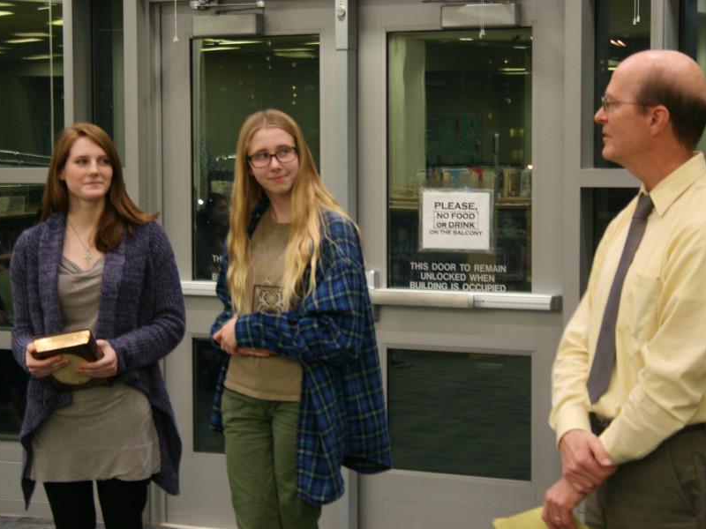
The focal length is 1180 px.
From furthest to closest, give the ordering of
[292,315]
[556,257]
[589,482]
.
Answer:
[556,257]
[292,315]
[589,482]

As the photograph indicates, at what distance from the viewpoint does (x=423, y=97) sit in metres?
4.92

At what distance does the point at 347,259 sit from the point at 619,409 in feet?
3.31

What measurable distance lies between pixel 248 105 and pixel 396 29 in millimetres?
759

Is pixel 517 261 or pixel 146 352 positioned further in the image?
pixel 517 261

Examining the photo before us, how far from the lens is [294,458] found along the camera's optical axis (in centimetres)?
333

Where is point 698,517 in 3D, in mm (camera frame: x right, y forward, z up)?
(716, 2460, -524)

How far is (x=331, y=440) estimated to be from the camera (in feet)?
10.7

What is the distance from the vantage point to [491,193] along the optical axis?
4.83 meters

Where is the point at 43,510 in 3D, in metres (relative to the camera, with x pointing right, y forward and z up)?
(-1.43, 5.48, -1.14)

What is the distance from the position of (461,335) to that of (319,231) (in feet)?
5.51

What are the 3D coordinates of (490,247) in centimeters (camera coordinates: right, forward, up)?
(56, 484, 7)

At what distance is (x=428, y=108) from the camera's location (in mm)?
4921

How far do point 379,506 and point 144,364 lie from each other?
1.79m

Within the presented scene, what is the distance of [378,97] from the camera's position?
495 cm

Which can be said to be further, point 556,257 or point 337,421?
point 556,257

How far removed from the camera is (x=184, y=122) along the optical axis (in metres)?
5.26

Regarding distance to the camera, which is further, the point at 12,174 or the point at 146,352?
the point at 12,174

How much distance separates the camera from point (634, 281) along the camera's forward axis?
249cm

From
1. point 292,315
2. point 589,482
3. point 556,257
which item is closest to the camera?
point 589,482

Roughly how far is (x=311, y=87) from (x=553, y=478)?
1.93m

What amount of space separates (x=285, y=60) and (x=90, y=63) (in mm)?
926

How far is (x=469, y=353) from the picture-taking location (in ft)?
16.0
